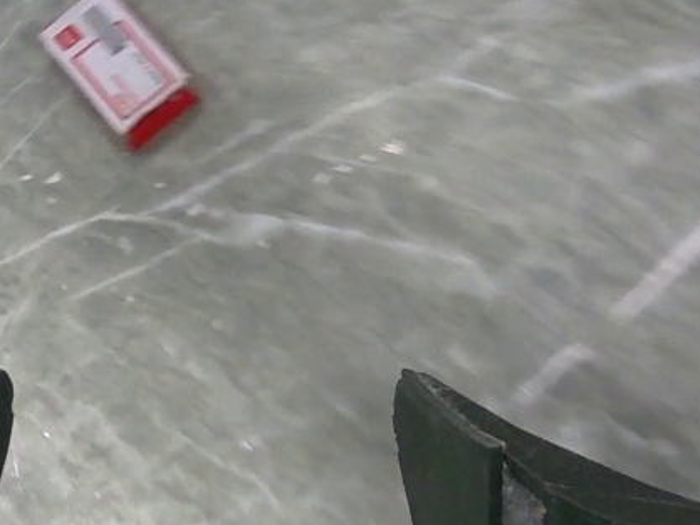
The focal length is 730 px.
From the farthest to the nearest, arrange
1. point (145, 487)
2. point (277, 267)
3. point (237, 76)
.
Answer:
1. point (237, 76)
2. point (277, 267)
3. point (145, 487)

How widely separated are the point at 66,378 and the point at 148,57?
137mm

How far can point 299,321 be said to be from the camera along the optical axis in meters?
0.276

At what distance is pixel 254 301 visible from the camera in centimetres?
28.0

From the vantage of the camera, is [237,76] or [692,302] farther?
[237,76]

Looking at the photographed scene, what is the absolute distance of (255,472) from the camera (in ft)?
0.853

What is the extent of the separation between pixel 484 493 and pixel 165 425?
0.193 metres

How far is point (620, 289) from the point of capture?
0.896ft

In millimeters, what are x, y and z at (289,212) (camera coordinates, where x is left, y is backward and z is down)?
(25, -290, -20)

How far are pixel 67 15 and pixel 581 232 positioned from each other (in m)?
0.230

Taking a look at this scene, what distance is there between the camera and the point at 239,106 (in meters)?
0.306

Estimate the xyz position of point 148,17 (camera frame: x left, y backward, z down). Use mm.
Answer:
(91, -323, -111)

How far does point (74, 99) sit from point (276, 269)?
124 millimetres

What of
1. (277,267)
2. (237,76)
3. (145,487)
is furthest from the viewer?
(237,76)

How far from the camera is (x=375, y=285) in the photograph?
279 millimetres

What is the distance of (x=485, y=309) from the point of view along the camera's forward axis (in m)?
0.274

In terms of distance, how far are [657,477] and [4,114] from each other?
297 millimetres

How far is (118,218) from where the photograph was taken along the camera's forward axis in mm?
295

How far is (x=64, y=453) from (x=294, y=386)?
94 mm

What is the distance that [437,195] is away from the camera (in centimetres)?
28.8

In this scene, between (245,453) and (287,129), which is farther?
(287,129)

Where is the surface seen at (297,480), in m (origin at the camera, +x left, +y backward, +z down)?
(0.019, -0.259, 0.078)

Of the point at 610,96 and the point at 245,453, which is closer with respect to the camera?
the point at 245,453
